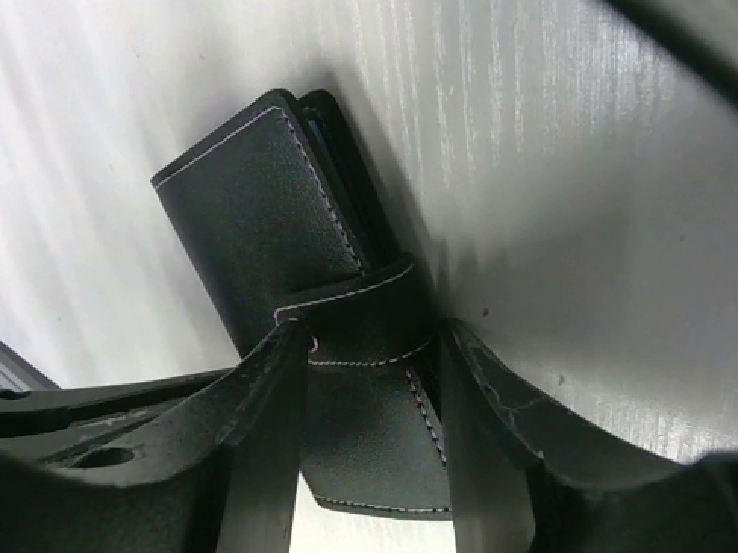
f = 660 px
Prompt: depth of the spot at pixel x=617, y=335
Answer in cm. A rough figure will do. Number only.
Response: 12

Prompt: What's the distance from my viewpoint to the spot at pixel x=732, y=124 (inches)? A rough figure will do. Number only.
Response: 4

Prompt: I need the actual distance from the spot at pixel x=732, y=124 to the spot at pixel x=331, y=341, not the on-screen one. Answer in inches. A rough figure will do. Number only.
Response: 4

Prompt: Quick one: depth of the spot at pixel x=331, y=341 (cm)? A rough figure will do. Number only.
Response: 15

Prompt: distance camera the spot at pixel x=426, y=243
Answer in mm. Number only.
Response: 145

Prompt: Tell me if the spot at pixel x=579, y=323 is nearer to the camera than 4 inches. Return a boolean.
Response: false

